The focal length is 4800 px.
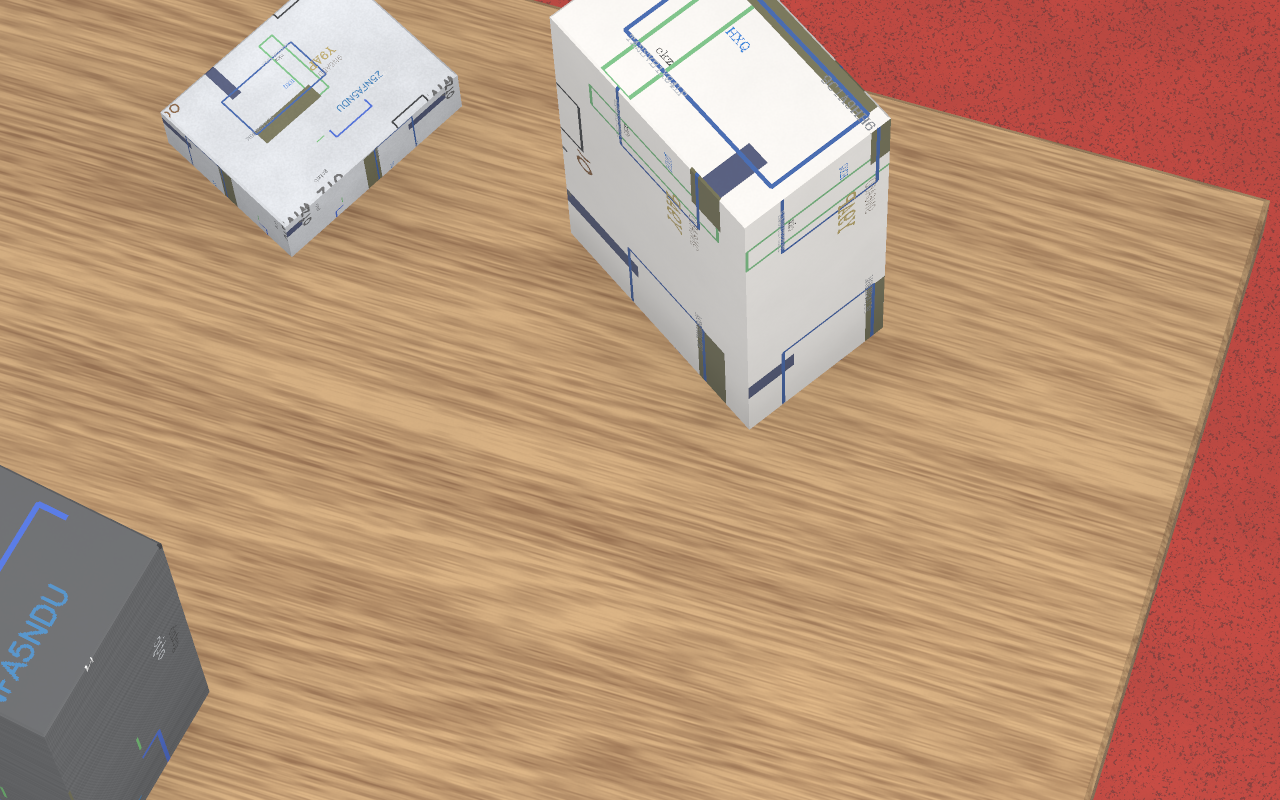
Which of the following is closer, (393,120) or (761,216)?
(761,216)

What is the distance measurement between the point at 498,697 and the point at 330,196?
19.5 cm

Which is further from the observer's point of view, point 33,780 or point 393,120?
point 393,120

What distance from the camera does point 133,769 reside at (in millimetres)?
1621

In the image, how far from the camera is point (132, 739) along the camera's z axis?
1.605 metres

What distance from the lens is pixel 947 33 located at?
8.079 feet

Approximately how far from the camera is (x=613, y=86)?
1571 mm

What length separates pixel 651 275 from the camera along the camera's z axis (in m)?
1.678

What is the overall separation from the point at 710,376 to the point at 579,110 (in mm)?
126

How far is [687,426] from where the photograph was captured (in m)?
1.702

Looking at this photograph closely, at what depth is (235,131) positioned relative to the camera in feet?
5.658

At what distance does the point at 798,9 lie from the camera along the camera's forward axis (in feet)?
8.106

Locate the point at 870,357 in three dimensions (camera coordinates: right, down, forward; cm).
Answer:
(8.2, -1.5, 171.0)

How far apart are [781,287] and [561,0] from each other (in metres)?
0.885

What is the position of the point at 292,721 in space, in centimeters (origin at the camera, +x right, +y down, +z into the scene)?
(-12.0, 11.1, 166.2)

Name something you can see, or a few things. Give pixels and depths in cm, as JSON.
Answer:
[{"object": "box", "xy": [311, 113], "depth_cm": 172.6}]

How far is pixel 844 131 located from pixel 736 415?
0.172m
